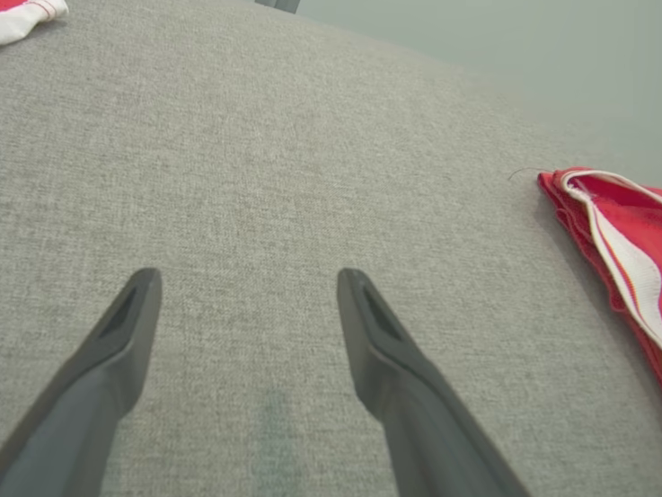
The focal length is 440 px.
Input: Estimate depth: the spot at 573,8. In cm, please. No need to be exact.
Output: It's roughly 81 cm from the lens.
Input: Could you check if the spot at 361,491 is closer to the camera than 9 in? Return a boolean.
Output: true
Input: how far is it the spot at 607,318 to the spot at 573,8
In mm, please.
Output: I get 769 mm.
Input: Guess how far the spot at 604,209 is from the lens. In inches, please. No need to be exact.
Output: Roughly 10 in from the viewpoint.
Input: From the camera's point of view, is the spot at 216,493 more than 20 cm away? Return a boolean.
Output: false
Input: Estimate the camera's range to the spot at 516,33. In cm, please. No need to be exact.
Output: About 82 cm from the camera.
